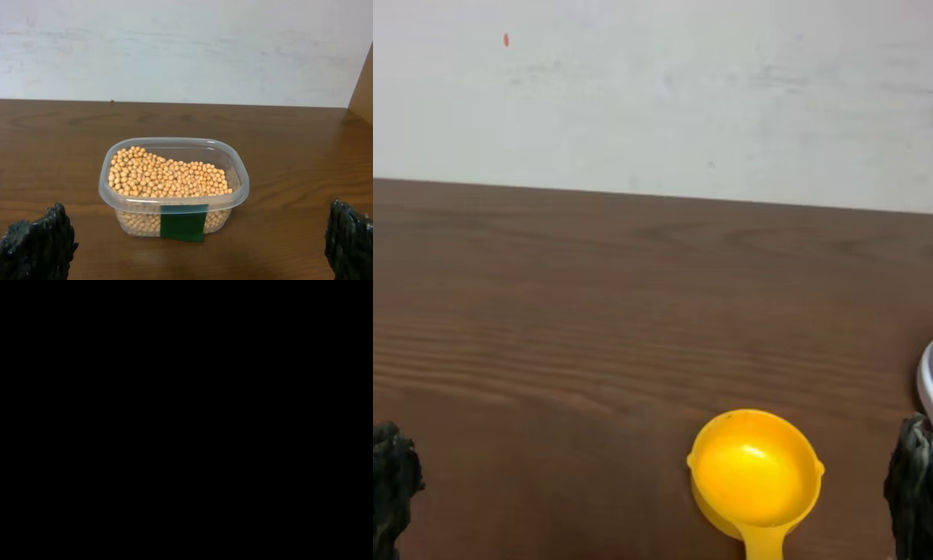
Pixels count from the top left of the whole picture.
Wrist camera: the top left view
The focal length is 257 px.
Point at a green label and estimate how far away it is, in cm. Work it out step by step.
Location: (183, 223)
Opposite edges: (160, 223), (204, 223)
Apparent size = 204 − 160 = 44 px
Physical size ≈ 4.6 cm
Depth = focal length × physical size ÷ apparent size = 257 × 4.6 ÷ 44 = 26.9 cm
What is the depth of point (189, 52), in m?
0.563
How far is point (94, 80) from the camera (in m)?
0.559
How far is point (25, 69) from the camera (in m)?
0.524
